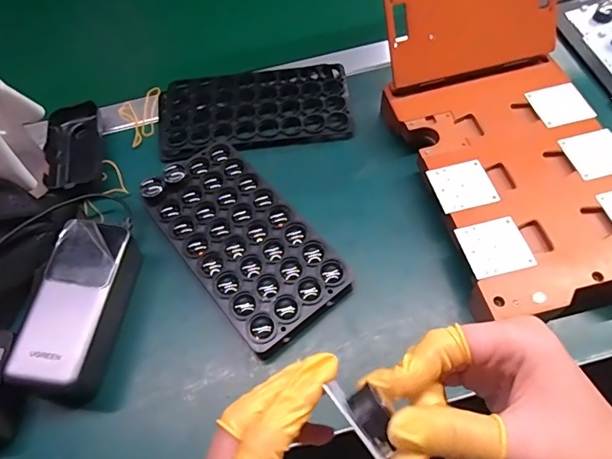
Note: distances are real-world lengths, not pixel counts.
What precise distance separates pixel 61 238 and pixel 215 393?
0.572 feet

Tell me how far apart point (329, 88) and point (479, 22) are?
15.4cm

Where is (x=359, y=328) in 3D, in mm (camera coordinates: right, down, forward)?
(43, 79, 363)

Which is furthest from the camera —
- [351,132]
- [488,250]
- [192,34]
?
[192,34]

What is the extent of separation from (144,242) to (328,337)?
0.188 m

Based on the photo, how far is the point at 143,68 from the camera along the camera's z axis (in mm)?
761

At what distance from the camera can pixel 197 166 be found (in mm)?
427

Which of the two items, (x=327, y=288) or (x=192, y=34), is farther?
(x=192, y=34)

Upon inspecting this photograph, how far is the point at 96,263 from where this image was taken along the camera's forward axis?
349mm

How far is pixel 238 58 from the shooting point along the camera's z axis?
2.531 ft

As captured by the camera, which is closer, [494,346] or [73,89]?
[494,346]

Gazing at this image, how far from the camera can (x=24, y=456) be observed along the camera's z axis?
32.3 centimetres

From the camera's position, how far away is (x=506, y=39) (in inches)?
16.74

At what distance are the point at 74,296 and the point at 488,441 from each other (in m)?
0.292

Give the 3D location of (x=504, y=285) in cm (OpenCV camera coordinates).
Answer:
(14.7, 4.2, 33.8)

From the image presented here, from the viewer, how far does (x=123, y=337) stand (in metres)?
0.367

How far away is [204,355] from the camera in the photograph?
1.184ft

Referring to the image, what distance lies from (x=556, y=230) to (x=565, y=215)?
1.7 centimetres

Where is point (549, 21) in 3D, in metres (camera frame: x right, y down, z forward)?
(0.227, -0.194, 0.426)

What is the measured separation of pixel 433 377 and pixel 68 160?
0.411 meters

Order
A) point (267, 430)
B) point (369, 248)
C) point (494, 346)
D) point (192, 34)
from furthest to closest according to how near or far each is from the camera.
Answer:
1. point (192, 34)
2. point (369, 248)
3. point (494, 346)
4. point (267, 430)

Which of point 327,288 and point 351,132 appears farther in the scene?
point 351,132

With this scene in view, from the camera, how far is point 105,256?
35.1 cm
